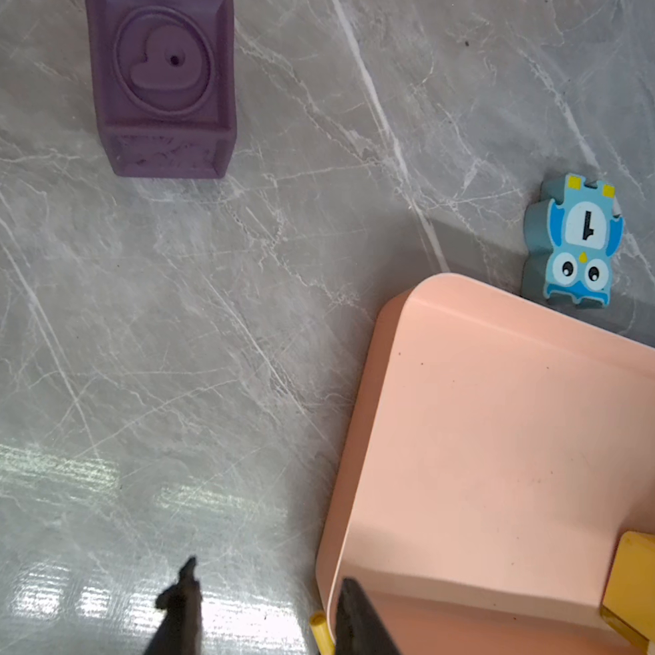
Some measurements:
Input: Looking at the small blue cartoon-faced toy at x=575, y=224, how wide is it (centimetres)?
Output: 5.7 centimetres
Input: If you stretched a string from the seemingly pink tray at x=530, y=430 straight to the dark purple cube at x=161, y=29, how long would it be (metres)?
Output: 0.283 metres
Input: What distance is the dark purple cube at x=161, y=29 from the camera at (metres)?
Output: 0.176 metres
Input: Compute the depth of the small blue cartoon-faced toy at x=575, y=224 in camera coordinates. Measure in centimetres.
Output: 26.2 centimetres
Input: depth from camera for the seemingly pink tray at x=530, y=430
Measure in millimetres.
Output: 281 millimetres
